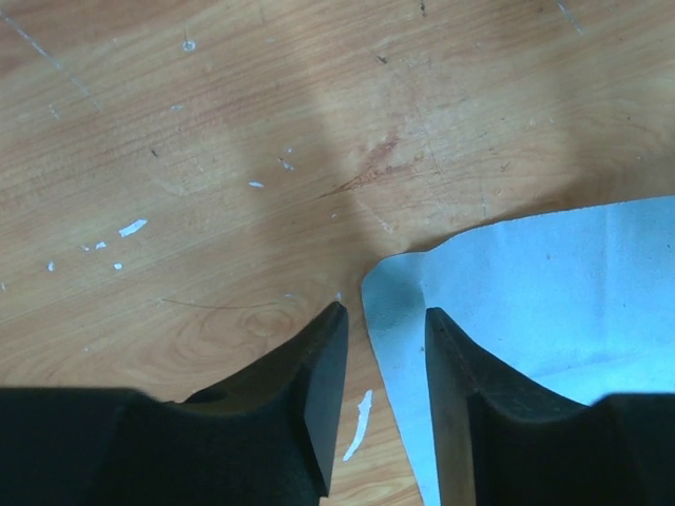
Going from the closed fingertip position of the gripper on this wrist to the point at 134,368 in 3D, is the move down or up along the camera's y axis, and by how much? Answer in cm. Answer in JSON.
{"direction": "down", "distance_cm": 1.8}

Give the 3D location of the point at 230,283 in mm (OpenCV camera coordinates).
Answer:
(-34, 10, 150)

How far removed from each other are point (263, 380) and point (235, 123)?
7.8 centimetres

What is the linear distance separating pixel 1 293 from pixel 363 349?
0.113 m

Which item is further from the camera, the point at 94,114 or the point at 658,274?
the point at 658,274

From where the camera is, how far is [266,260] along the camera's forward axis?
0.149 metres

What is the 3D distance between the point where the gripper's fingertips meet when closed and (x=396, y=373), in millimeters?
33

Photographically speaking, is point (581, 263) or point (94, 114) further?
point (581, 263)

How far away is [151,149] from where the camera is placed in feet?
0.440

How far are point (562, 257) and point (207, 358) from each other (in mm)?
129

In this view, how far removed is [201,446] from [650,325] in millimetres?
182

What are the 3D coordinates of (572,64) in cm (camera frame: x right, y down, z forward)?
(7.4, -5.9, 13.5)

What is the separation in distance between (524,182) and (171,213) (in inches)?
4.43

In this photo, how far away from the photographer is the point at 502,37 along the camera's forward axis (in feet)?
0.430

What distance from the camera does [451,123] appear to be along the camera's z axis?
0.455 ft

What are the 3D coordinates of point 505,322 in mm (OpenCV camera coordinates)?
(63, 26, 164)

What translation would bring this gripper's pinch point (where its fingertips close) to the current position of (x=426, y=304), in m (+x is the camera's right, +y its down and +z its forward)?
(0.017, -0.002, 0.011)

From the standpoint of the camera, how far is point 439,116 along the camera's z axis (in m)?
0.138

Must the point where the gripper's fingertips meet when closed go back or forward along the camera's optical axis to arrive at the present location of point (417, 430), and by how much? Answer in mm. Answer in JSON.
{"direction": "forward", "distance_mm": 30}

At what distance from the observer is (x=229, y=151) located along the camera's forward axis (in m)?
0.136

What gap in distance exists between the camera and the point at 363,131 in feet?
0.451

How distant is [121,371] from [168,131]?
0.081 metres

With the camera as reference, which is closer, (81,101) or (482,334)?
(81,101)

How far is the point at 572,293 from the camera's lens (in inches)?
6.32

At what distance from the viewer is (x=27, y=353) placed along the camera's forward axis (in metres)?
0.152
